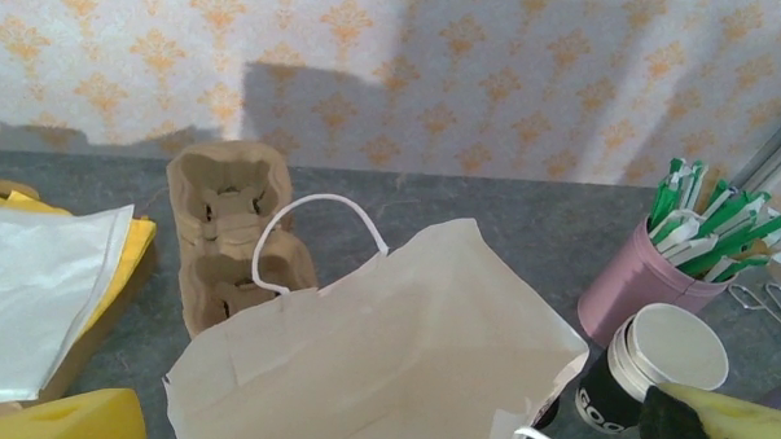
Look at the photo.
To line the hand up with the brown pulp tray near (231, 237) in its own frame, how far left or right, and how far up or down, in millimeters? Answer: 135 millimeters to the left / 128 millimeters down
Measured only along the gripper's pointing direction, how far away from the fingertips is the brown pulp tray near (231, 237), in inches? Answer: about 12.4 inches
